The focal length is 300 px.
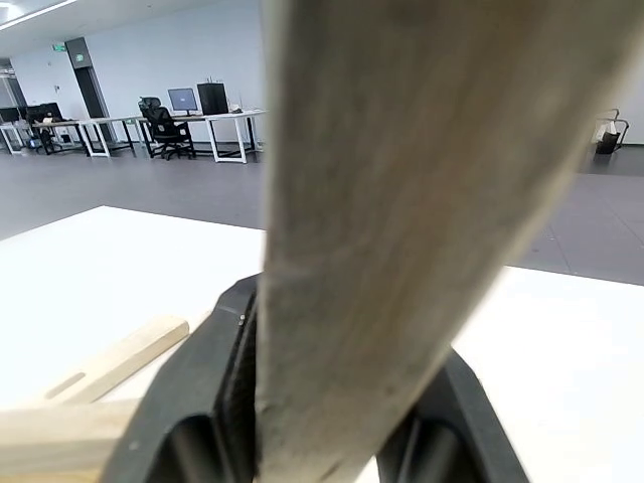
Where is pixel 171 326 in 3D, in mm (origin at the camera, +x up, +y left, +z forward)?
(-55, 122, 251)

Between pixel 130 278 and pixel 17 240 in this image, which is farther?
pixel 17 240

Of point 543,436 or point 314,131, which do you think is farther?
point 543,436

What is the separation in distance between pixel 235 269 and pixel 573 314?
33.1cm

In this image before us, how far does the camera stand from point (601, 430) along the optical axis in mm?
180

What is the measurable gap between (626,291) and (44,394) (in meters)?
0.49

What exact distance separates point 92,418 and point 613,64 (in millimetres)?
136

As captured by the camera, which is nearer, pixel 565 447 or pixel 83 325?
pixel 565 447

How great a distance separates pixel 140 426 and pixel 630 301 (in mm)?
372

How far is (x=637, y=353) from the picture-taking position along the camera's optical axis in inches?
8.76

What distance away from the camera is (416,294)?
0.156 feet

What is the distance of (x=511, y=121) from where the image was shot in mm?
34

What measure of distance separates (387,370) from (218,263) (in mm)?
343

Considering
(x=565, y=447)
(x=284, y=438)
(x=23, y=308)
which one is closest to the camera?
(x=284, y=438)

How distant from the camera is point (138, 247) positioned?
422 millimetres

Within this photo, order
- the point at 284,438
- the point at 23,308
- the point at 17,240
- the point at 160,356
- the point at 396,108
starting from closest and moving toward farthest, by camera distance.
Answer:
the point at 396,108 < the point at 284,438 < the point at 160,356 < the point at 23,308 < the point at 17,240

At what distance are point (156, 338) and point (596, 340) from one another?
343mm

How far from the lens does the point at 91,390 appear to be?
0.21m

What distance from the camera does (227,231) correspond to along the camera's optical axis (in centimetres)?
43.8

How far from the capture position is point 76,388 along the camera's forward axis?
21.5cm

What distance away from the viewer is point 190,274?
1.172 feet

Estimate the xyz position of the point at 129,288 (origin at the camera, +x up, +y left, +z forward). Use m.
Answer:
(-0.033, 0.215, 0.343)

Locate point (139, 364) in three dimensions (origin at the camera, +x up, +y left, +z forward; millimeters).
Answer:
(-79, 136, 229)
